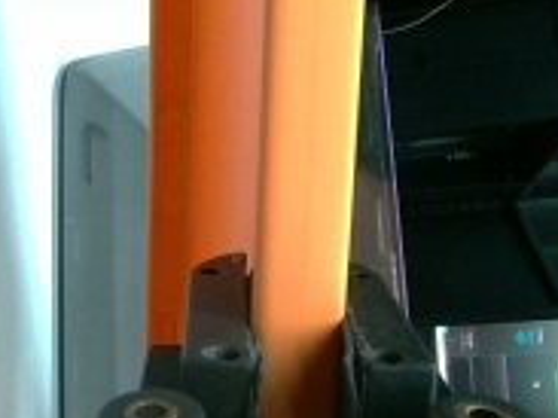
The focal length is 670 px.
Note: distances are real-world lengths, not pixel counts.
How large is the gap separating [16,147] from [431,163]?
1682mm

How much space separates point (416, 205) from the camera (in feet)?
5.97

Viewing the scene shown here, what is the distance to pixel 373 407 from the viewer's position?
72 millimetres

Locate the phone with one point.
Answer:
(260, 123)

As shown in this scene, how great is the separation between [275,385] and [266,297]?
11mm

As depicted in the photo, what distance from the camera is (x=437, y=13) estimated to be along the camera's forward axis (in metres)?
1.39

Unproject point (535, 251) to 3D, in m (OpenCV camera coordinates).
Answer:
(0.612, 0.107, 1.662)

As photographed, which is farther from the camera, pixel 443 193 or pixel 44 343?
pixel 443 193

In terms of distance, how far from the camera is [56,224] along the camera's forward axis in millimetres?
196

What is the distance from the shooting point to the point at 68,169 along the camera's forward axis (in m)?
0.20

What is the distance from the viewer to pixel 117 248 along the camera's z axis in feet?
0.78

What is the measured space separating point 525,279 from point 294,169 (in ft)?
5.32

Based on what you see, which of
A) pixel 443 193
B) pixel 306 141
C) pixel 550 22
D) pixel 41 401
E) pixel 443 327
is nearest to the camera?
pixel 306 141

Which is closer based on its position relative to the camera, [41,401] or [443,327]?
[41,401]

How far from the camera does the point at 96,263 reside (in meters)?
0.22

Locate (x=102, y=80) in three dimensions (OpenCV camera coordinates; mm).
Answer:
(-66, -47, 243)

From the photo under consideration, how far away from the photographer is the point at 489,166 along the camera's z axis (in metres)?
1.75
